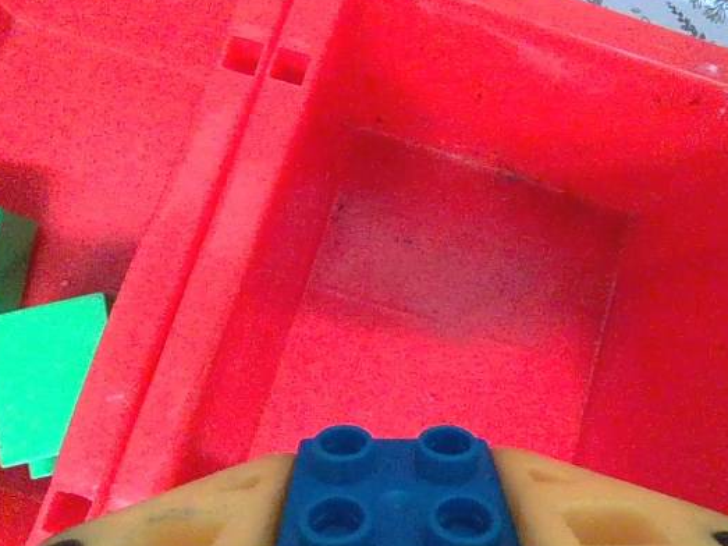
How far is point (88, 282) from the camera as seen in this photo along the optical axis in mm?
174

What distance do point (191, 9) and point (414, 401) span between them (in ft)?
0.427

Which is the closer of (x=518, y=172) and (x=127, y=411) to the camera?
(x=127, y=411)

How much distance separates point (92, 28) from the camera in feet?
0.577

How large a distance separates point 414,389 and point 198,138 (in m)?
0.103

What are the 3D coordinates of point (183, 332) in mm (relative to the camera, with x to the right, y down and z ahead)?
(-32, 10, 98)

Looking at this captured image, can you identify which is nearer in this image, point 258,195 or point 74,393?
point 258,195

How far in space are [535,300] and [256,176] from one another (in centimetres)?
10.9

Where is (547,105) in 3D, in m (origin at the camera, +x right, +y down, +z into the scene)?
(0.046, -0.042, 0.133)

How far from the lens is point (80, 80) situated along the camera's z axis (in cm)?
18.3

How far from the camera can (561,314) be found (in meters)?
0.175

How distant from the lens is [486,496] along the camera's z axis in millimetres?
78

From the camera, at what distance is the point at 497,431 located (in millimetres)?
170

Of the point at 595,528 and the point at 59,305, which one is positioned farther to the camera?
the point at 59,305

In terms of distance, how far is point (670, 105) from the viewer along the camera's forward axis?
0.117m

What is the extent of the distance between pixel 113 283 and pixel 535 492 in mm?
146

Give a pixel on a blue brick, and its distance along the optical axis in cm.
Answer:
(404,514), 7.4 cm

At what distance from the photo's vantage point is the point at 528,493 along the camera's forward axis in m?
0.072
